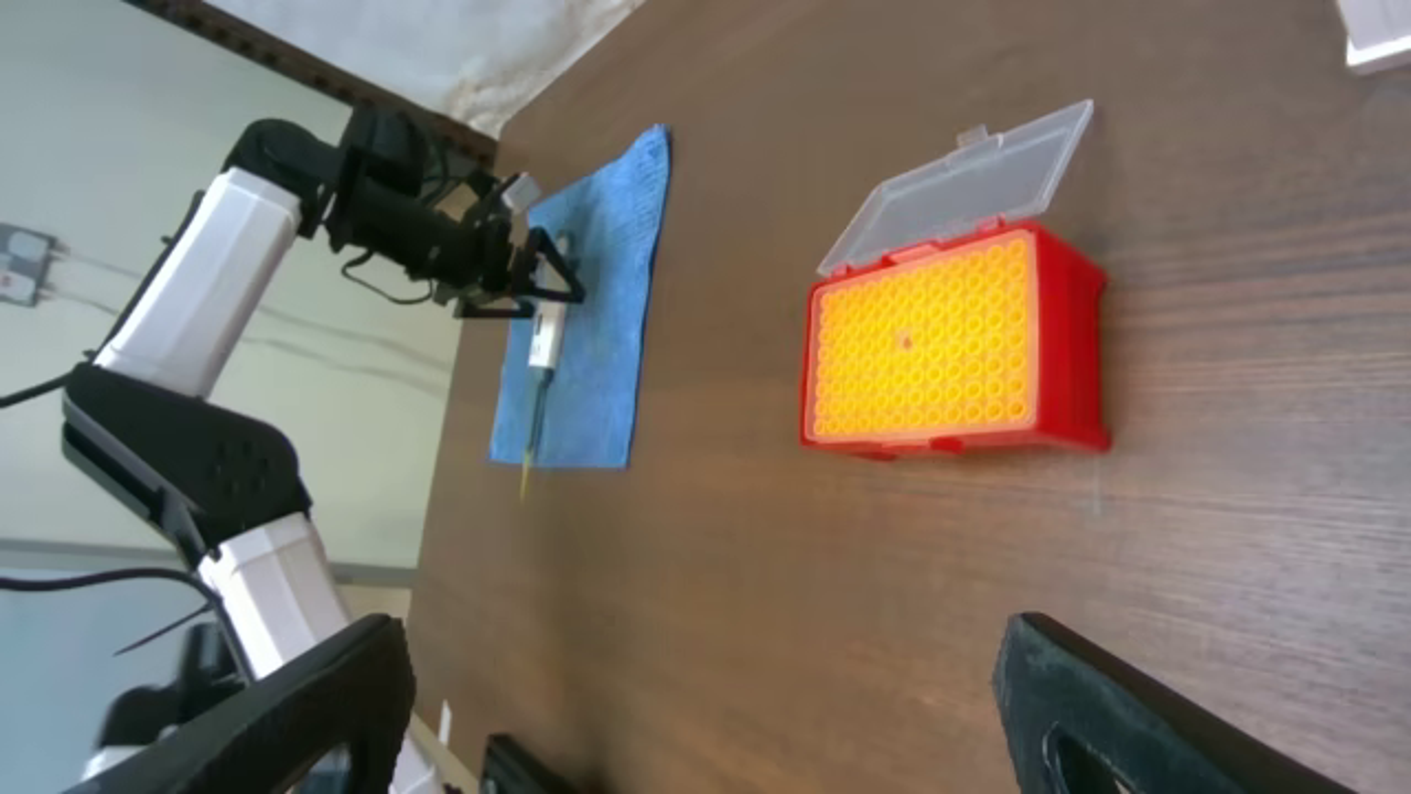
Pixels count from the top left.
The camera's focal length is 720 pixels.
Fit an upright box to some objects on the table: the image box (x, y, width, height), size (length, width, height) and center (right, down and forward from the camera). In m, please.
- red pipette tip box: [800, 101, 311, 358], [0.166, 0.126, 0.060], [0.112, -0.049, 0.339] m

